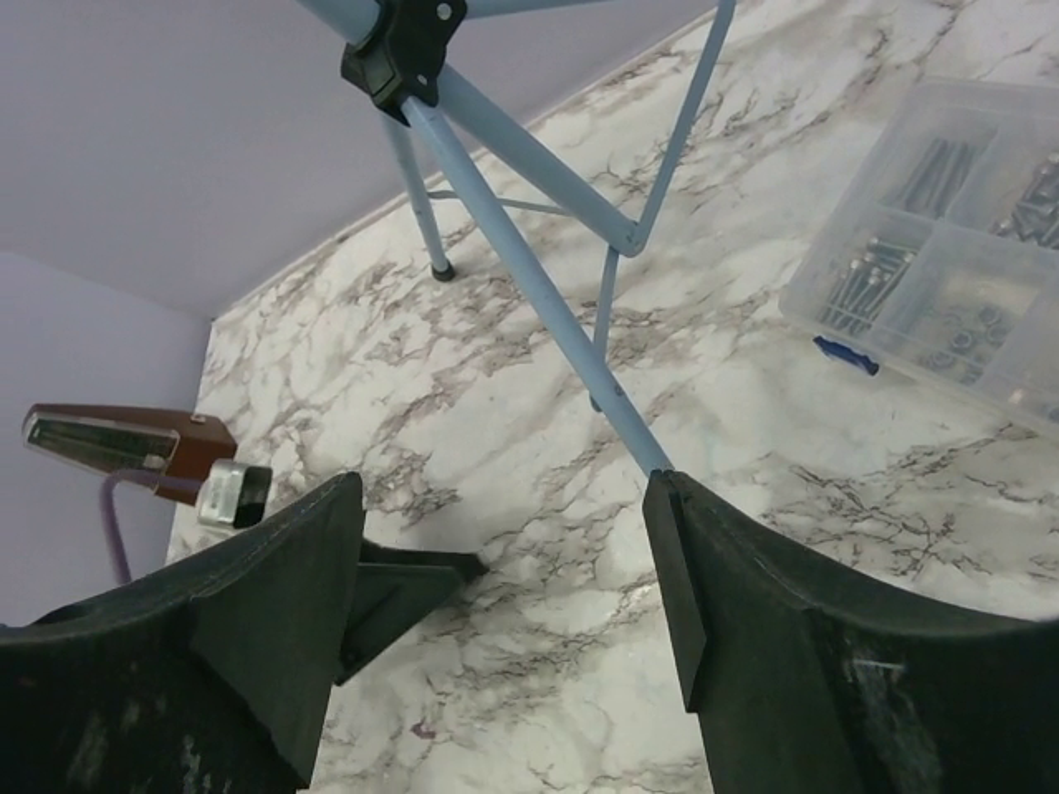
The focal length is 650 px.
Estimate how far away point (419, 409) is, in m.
0.574
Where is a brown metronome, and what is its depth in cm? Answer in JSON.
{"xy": [105, 439], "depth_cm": 71.1}
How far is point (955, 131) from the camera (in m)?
0.306
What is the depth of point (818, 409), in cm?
34.8
